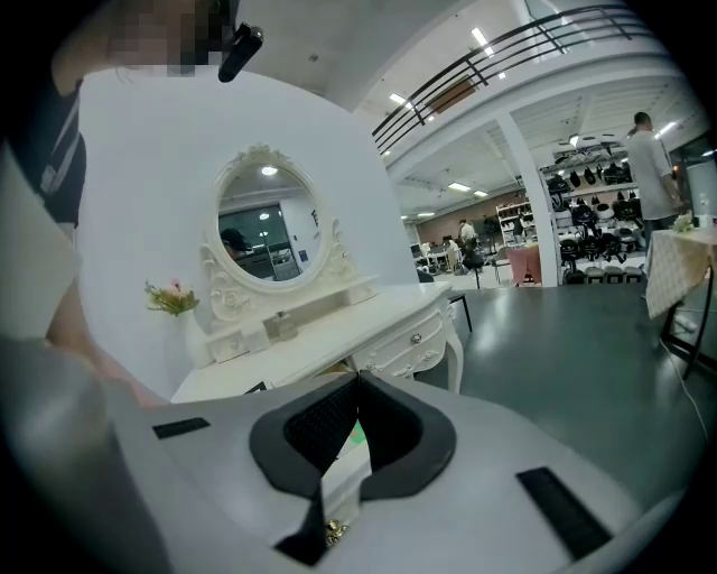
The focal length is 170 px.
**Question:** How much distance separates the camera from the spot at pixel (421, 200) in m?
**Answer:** 4.058 meters.

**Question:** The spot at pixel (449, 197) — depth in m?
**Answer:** 4.178 meters.

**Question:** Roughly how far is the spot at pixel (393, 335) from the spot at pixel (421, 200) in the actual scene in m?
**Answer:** 4.628 meters.

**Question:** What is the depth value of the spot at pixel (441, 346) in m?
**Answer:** 0.559 meters.

